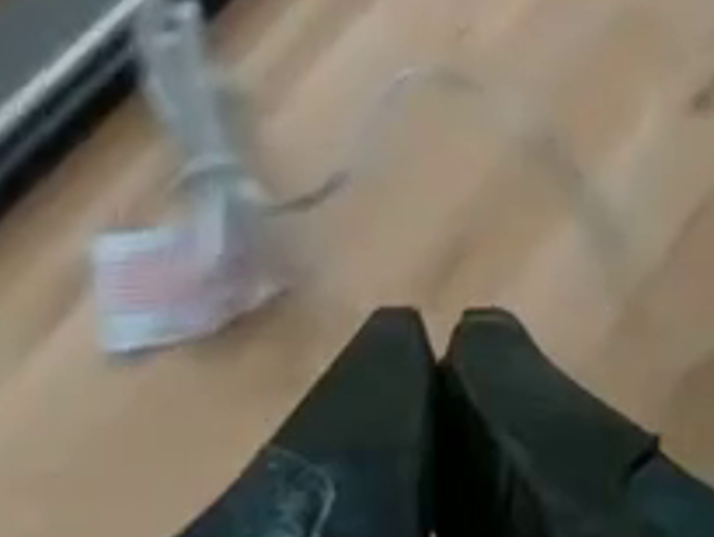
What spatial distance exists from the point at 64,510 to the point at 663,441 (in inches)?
8.12

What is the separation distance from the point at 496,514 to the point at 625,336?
1.133 ft

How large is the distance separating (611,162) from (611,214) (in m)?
0.025

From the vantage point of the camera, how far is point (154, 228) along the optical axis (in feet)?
1.481

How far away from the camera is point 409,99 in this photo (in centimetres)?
47.5

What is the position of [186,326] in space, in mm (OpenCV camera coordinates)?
(-65, 21, 428)

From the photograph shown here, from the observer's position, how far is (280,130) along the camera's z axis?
472mm

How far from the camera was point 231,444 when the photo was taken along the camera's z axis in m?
0.402

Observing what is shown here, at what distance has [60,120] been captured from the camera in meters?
0.463

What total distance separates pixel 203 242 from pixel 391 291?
77mm

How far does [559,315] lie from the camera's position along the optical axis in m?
0.419

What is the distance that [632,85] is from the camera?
0.471 m

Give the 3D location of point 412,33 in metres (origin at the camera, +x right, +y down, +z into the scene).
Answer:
(0.024, -0.105, 0.494)

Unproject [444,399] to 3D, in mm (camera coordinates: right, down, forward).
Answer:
(7, 10, 89)

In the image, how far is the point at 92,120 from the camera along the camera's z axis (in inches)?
18.72

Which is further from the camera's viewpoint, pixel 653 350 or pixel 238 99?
pixel 238 99

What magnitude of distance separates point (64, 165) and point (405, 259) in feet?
0.494

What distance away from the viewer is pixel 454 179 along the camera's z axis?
45.3cm

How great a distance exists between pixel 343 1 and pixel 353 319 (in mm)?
162
